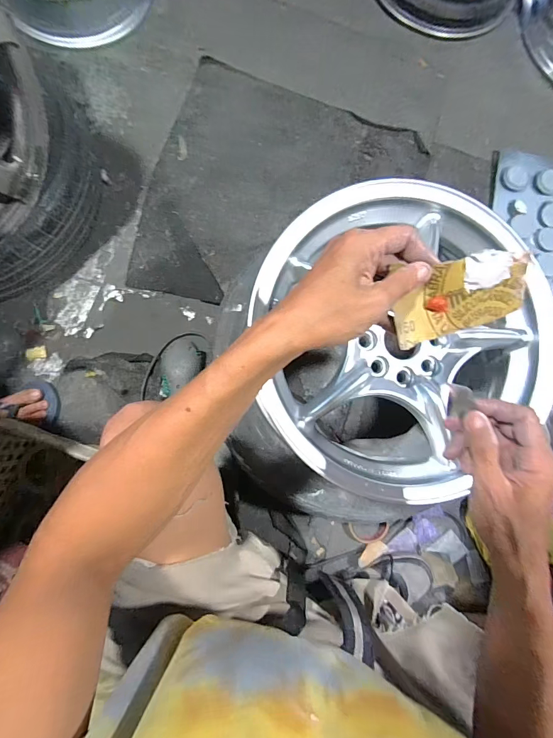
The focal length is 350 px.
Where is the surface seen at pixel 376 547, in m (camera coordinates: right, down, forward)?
(0.205, 0.365, 0.725)

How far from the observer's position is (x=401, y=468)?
47.2 cm

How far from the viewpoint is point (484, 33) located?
91.2 cm

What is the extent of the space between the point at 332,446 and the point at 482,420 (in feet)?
0.62

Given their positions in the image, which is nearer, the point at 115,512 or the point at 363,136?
the point at 115,512

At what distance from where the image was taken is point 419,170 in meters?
0.85

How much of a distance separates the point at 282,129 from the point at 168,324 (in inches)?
21.11

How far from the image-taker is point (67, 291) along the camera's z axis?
2.463ft

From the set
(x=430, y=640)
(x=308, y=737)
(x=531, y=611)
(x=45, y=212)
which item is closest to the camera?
(x=308, y=737)

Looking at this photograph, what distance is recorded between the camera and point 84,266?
76.4 centimetres

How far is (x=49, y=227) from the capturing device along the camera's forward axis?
2.098 ft

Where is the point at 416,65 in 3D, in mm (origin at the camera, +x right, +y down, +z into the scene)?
(343, -743, 868)

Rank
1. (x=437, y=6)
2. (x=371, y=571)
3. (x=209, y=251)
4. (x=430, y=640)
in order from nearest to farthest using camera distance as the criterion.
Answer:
(x=430, y=640) < (x=371, y=571) < (x=209, y=251) < (x=437, y=6)

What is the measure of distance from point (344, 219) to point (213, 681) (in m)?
0.49

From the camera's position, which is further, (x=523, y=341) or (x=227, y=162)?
(x=227, y=162)

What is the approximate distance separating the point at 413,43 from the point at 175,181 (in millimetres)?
686

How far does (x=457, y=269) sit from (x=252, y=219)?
2.010 ft

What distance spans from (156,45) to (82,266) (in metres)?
0.56

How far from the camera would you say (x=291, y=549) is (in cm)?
70.8

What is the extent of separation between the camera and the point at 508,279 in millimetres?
294

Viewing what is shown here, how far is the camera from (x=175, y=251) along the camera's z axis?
30.64 inches

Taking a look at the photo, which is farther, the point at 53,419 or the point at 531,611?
the point at 53,419

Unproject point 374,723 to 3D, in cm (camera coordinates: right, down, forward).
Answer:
(6.3, 22.9, 22.9)
